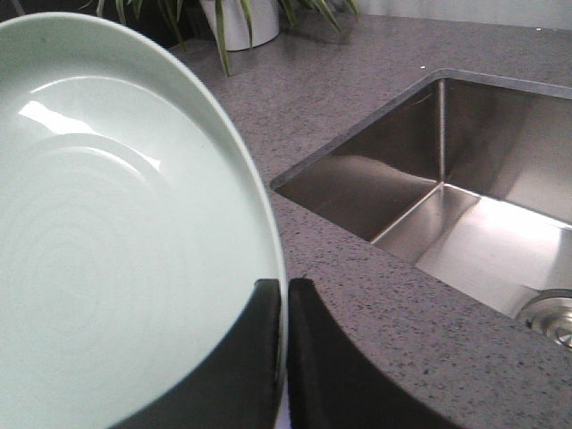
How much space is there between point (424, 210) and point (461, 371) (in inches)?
18.03

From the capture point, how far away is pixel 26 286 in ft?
0.510

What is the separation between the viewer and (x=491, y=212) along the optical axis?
664mm

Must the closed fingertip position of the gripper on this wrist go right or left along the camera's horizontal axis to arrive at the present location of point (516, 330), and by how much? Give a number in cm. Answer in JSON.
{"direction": "right", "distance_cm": 14.4}

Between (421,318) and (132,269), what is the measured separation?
0.681 feet

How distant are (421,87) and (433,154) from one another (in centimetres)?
12.2

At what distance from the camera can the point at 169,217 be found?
10.7cm

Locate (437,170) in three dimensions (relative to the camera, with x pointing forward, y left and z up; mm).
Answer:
(725, -250, 47)

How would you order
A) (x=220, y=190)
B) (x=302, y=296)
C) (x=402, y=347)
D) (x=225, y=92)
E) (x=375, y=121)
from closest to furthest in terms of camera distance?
(x=302, y=296) → (x=220, y=190) → (x=402, y=347) → (x=375, y=121) → (x=225, y=92)

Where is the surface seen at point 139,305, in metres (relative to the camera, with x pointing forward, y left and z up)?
(0.148, 0.048, -0.035)

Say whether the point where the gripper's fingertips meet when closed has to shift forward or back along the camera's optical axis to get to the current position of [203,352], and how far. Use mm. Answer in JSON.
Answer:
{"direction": "forward", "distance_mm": 20}

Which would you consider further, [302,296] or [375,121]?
[375,121]

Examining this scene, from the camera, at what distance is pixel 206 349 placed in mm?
140

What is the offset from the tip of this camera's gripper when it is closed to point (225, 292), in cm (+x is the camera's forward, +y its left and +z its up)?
(2.0, 1.9, 0.0)

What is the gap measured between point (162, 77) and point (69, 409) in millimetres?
99

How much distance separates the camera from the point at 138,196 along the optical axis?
0.118m

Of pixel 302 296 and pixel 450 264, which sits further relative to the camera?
pixel 450 264

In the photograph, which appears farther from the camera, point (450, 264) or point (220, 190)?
point (450, 264)

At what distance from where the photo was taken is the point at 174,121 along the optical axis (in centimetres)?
14.6

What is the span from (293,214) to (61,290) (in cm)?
30.1

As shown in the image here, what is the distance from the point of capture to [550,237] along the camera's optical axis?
0.607 m

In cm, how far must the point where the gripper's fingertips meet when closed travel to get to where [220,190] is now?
4.2

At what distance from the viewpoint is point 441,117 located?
0.672 meters

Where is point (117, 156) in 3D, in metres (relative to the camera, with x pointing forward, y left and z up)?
(0.144, 0.054, 0.014)

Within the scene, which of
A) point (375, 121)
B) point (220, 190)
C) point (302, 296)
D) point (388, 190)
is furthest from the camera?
point (388, 190)

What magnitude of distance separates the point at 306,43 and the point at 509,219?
1.619ft

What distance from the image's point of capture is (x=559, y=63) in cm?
58.8
